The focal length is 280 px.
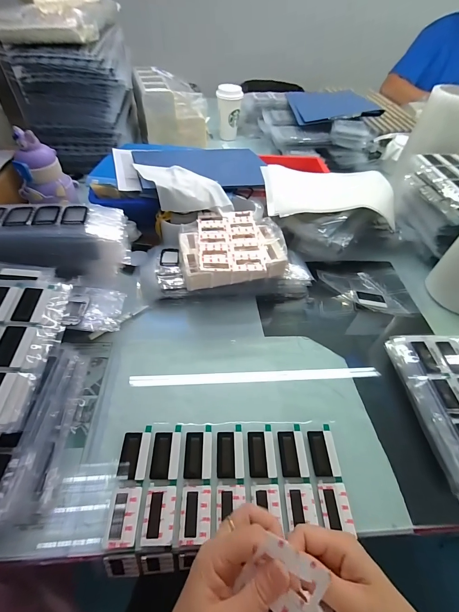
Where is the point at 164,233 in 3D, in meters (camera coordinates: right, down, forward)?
(-0.134, -0.150, 0.587)

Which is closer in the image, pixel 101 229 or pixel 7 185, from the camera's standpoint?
pixel 101 229

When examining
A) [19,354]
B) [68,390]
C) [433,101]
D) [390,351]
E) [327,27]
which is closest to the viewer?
[19,354]

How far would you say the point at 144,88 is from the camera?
31.58 inches

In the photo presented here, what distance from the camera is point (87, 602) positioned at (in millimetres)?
696

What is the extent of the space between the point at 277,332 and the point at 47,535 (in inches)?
15.71

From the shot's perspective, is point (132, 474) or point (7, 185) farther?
point (7, 185)

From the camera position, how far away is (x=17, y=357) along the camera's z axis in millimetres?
329

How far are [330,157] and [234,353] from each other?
0.72 metres

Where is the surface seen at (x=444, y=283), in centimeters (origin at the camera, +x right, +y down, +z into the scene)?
(41.4, -4.3, 54.4)

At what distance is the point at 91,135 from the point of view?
2.562ft

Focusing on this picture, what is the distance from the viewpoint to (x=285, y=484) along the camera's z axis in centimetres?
34.5

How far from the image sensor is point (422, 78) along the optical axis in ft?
4.61

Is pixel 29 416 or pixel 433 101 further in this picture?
pixel 433 101

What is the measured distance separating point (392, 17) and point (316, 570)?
2.64 meters

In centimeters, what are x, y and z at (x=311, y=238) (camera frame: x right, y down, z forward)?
(16.5, -13.5, 57.0)

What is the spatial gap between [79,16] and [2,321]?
775 mm

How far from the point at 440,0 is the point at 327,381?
227.0 centimetres

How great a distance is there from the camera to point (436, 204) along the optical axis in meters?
0.57

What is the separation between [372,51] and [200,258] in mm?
2429

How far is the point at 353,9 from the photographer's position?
72.99 inches

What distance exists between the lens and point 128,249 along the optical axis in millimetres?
528

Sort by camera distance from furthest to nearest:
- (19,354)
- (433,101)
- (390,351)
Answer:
(433,101)
(390,351)
(19,354)
